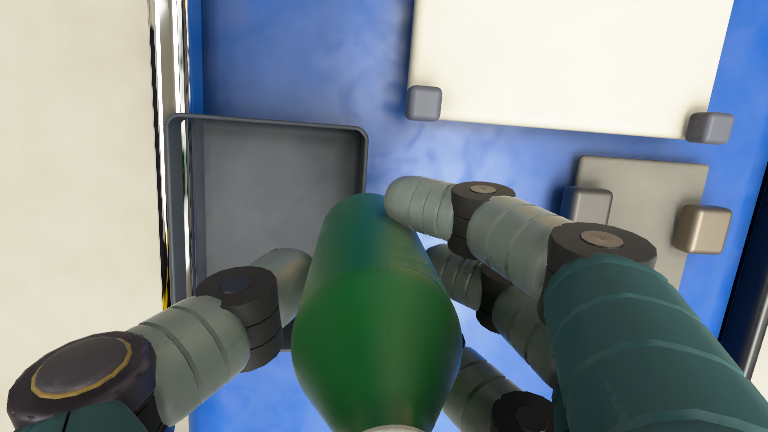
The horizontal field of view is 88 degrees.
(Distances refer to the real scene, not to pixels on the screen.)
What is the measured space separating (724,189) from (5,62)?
1399 mm

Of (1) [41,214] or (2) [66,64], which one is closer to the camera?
(2) [66,64]

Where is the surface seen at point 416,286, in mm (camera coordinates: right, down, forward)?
(10, 21, 118)

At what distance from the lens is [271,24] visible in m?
0.32

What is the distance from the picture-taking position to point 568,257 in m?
0.11

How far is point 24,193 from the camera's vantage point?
1.01 m

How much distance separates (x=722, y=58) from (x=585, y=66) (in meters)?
0.16

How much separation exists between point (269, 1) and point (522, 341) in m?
0.31

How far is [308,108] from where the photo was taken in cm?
33.4

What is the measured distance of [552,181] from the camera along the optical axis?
37.1 cm

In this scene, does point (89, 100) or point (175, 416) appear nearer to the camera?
point (175, 416)

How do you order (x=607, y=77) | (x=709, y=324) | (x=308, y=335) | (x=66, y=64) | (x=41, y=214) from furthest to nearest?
(x=41, y=214) > (x=66, y=64) > (x=709, y=324) > (x=607, y=77) > (x=308, y=335)

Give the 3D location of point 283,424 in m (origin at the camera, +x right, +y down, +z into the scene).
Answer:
(-0.101, 0.210, 0.399)

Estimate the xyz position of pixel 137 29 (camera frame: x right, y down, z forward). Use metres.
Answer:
(-0.596, -0.451, 0.958)

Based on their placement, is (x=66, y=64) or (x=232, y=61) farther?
(x=66, y=64)

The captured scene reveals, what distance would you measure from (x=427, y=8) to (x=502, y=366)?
34.3 centimetres

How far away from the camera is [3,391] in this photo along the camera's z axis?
1.12 meters

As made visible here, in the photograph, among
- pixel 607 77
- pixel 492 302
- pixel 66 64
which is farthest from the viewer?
pixel 66 64

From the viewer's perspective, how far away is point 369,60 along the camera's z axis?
0.33 m

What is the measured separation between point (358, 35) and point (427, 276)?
262 millimetres

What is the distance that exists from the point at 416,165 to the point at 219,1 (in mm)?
204

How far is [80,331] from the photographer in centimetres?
110.8

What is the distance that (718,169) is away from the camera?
38.6 centimetres
